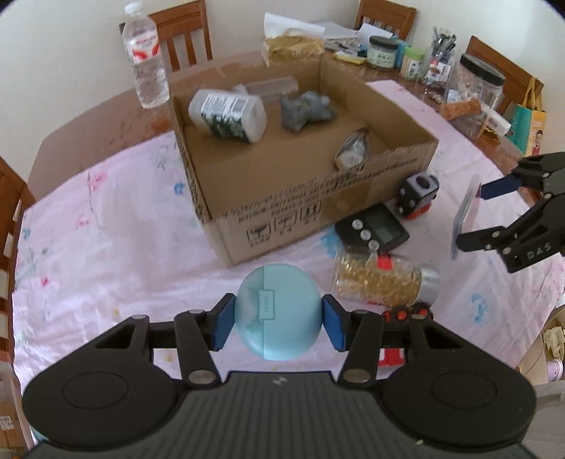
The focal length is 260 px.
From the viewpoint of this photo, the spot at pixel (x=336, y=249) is 25.2 centimeters away.
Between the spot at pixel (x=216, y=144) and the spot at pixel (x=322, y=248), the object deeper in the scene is the spot at pixel (x=216, y=144).
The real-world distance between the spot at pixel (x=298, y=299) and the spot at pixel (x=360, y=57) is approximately 63.5 centimeters.
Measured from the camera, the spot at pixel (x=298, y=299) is 13.6 centimeters away.
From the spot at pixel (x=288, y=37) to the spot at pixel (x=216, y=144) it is 36.0 centimeters.
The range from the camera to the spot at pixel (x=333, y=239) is 25.7 centimeters.
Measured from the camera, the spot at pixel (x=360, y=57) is 51.4 centimeters away.
